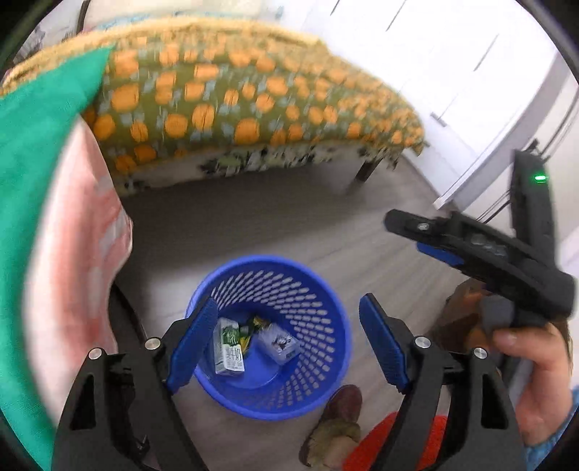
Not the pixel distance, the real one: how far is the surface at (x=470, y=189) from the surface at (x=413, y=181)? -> 53.2 cm.
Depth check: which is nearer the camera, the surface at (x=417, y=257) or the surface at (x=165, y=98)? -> The surface at (x=165, y=98).
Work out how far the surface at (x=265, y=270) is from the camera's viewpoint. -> 37.7 cm.
